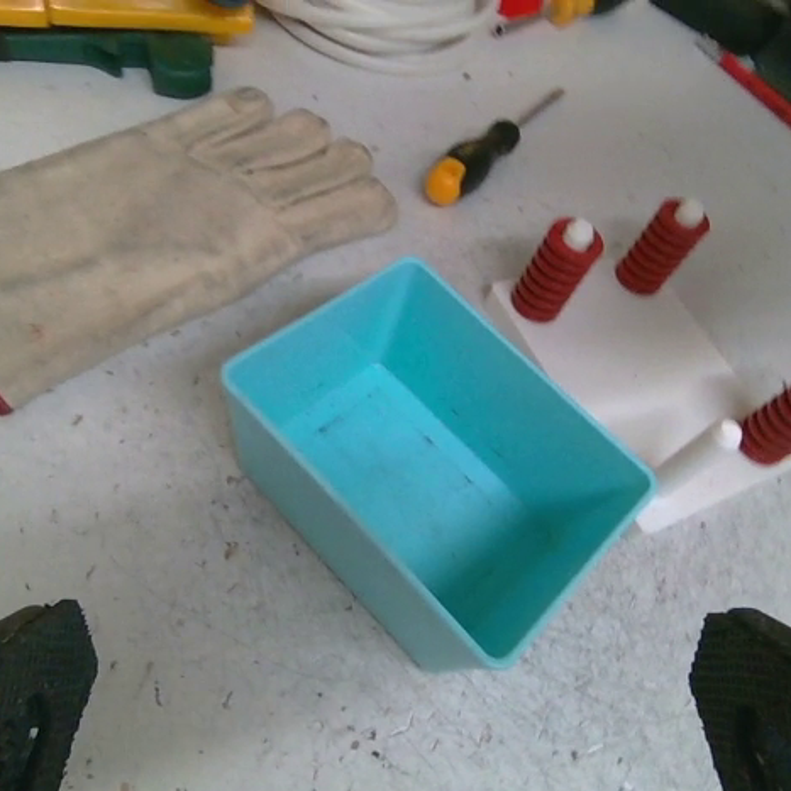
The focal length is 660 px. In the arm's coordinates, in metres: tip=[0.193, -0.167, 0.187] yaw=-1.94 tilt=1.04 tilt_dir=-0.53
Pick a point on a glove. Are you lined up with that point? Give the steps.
Glove: at (48, 263)
Where the gripper would land, going straight down: (283, 764)
Offset right in the picture: about -0.131 m
Offset up in the picture: about 0.206 m
Picture right, in the arm's axes = (cos(yaw), sin(yaw)) = (cos(-1.94), sin(-1.94)) = (-0.361, -0.933)
Picture up, in the arm's axes = (-sin(yaw), cos(yaw)) = (0.933, -0.361)
Move = offset right * picture right + offset up * picture up = -0.131 * (-0.361, -0.933) + 0.206 * (0.933, -0.361) = (0.239, 0.048) m
New position = tip + move = (0.193, -0.167) + (0.239, 0.048) = (0.432, -0.119) m
Distance to move = sqrt(0.239^2 + 0.048^2) = 0.244 m
Lined up (within 0.02 m)? 0.244 >= 0.02, so no
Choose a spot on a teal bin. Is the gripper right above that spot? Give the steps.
Teal bin: at (431, 464)
Where the gripper would land, going straight down: (283, 764)
Offset right in the picture: about 0.060 m
Offset up in the picture: about 0.130 m
Picture right, in the arm's axes = (cos(yaw), sin(yaw)) = (cos(-1.94), sin(-1.94)) = (-0.361, -0.933)
Picture up, in the arm's axes = (-sin(yaw), cos(yaw)) = (0.933, -0.361)
Move = offset right * picture right + offset up * picture up = 0.060 * (-0.361, -0.933) + 0.130 * (0.933, -0.361) = (0.100, -0.103) m
New position = tip + move = (0.193, -0.167) + (0.100, -0.103) = (0.293, -0.270) m
Distance to move = sqrt(0.100^2 + (-0.103)^2) = 0.144 m
Lined up (within 0.02 m)? 0.144 >= 0.02, so no
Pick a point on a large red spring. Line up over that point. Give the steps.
Large red spring: at (571, 249)
Where the gripper would land, going straight down: (283, 764)
Offset right in the picture: about 0.117 m
Offset up in the picture: about 0.224 m
Picture right, in the arm's axes = (cos(yaw), sin(yaw)) = (cos(-1.94), sin(-1.94)) = (-0.361, -0.933)
Picture up, in the arm's axes = (-sin(yaw), cos(yaw)) = (0.933, -0.361)
Move = offset right * picture right + offset up * picture up = 0.117 * (-0.361, -0.933) + 0.224 * (0.933, -0.361) = (0.167, -0.190) m
New position = tip + move = (0.193, -0.167) + (0.167, -0.190) = (0.360, -0.357) m
Distance to move = sqrt(0.167^2 + (-0.190)^2) = 0.253 m
Lined up before the move (within 0.02 m)? 0.253 >= 0.02, so no
